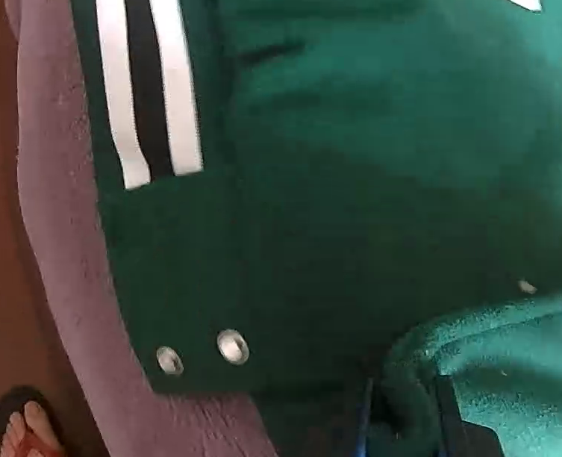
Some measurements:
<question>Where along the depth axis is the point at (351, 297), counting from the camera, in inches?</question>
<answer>5.6 in.</answer>
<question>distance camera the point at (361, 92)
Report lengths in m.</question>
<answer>0.151 m.</answer>
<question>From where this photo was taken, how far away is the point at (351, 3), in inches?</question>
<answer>5.9 in.</answer>
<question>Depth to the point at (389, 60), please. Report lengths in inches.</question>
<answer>6.1 in.</answer>
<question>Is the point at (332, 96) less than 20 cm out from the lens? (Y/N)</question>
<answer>Y.</answer>
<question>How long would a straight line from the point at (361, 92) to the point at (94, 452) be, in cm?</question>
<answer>50.8 cm.</answer>
